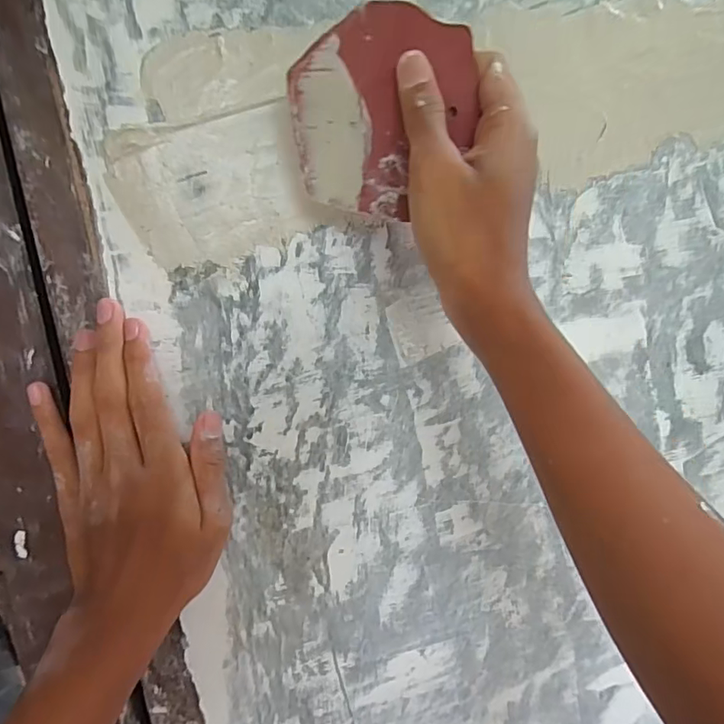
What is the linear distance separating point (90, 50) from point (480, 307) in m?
0.238

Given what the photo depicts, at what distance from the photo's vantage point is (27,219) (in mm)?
292

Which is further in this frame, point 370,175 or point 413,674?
point 413,674

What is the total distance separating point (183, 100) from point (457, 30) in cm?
14.8

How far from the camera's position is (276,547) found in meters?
0.321

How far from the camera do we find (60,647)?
257mm

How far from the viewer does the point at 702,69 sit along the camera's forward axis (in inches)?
14.49

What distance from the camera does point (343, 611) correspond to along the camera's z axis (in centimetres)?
34.0

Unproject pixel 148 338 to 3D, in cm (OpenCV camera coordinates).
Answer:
(-12.0, -1.3, 28.2)

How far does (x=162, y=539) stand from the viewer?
0.883ft

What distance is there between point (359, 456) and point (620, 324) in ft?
0.740

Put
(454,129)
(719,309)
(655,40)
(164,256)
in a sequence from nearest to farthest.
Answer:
(454,129), (164,256), (655,40), (719,309)

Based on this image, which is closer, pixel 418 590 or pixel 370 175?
pixel 370 175

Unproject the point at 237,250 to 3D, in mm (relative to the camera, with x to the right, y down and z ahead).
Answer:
(-73, -65, 293)

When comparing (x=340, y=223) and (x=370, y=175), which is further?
(x=340, y=223)

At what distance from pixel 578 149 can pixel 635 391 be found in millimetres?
189

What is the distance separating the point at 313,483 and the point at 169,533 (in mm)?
92

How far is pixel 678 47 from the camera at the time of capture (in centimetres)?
35.9

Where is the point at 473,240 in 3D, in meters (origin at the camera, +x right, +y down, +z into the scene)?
(0.051, -0.055, 0.226)

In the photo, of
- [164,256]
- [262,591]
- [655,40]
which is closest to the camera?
[164,256]

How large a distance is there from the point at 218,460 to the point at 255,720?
18.9 centimetres

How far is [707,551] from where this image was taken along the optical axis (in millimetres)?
189

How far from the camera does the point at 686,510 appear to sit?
0.645 ft
